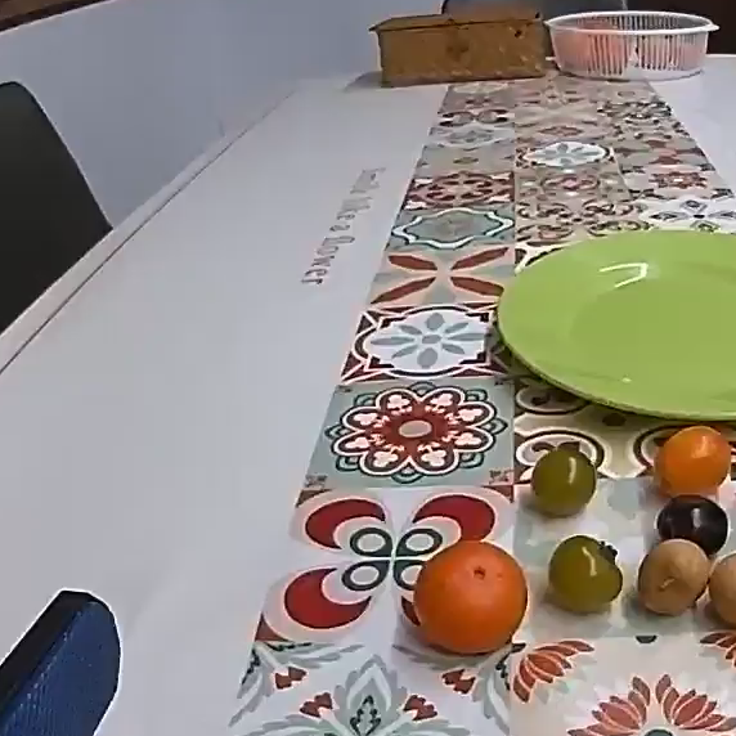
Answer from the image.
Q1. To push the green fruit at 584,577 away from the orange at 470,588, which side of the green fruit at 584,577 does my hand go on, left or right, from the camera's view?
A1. left

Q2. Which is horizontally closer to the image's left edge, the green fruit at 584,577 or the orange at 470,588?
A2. the orange

